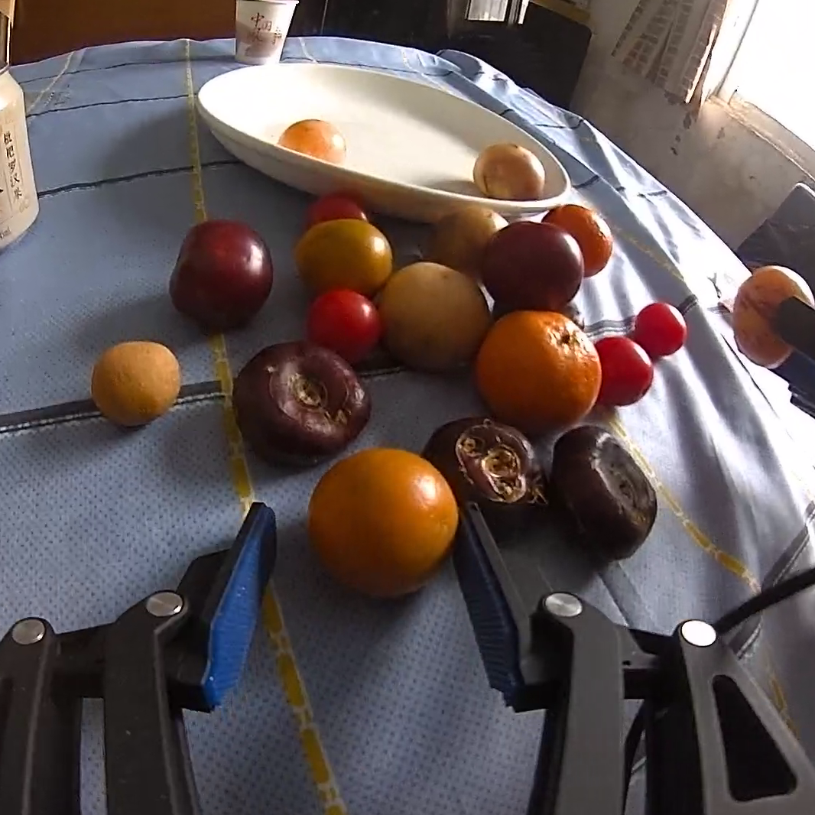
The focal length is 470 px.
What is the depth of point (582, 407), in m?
0.151
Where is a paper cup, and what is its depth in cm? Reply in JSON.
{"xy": [261, 18], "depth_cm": 38.2}
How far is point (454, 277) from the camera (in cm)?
17.3
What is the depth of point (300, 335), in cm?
17.8
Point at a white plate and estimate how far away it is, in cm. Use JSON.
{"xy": [413, 139], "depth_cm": 32.4}
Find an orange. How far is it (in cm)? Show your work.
Position in the image: (384, 511)
Edge pixels: (330, 572), (435, 467)
Apparent span = √((435 − 330)² + (572 − 467)²) = 148 px
Real span ≈ 3.5 cm
Depth = focal length × real span / apparent span = 470 × 3.5 / 148 = 11.1 cm
